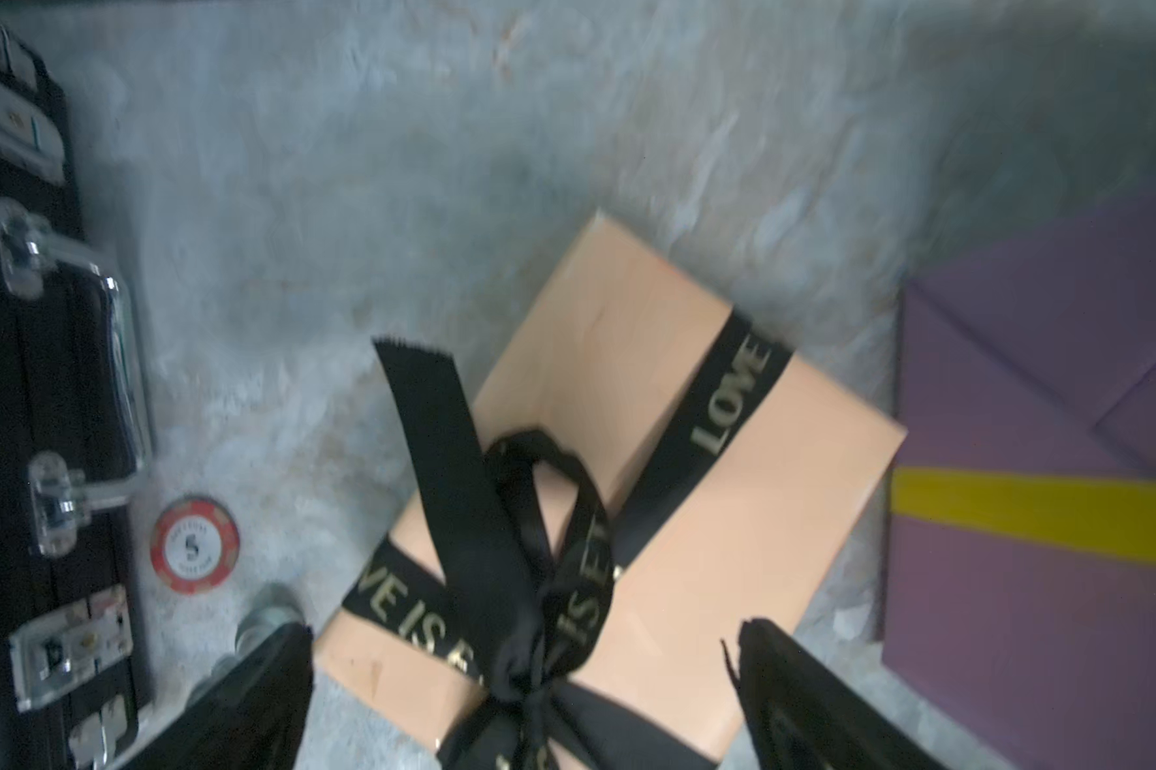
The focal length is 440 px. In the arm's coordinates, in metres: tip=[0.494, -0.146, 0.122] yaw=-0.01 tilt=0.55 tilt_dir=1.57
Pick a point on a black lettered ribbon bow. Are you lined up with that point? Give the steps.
Black lettered ribbon bow: at (529, 605)
Spot straight below the gripper: (524, 577)
Gap right in the image ~ 0.001 m
Gap up in the image ~ -0.007 m
Image right, in the arm's axes = (cos(yaw), sin(yaw)) = (cos(-0.01), sin(-0.01)) = (1.000, -0.010)
Image up, in the arm's axes = (-sin(yaw), cos(yaw)) = (0.010, 1.000)
Move = gap right * image right + gap up * image up = 0.001 * (1.000, -0.010) + (-0.007) * (0.010, 1.000) = (0.001, -0.007) m
Goal = tip + move = (0.494, -0.146) + (0.001, -0.007) = (0.495, -0.153) m
Length of the move = sqrt(0.001**2 + (-0.007)**2) = 0.007 m
Lined up (within 0.02 m)? 0.007 < 0.02, so yes
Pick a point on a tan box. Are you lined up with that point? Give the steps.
Tan box: at (604, 355)
Spot straight below the gripper: (524, 577)
Gap right in the image ~ 0.027 m
Gap up in the image ~ 0.065 m
Image right, in the arm's axes = (cos(yaw), sin(yaw)) = (cos(-0.01), sin(-0.01)) = (1.000, -0.010)
Image up, in the arm's axes = (-sin(yaw), cos(yaw)) = (0.010, 1.000)
Move = gap right * image right + gap up * image up = 0.027 * (1.000, -0.010) + 0.065 * (0.010, 1.000) = (0.028, 0.065) m
Goal = tip + move = (0.494, -0.146) + (0.028, 0.065) = (0.522, -0.081) m
Length of the move = sqrt(0.028**2 + 0.065**2) = 0.071 m
Lined up (within 0.02 m)? 0.071 >= 0.02, so no
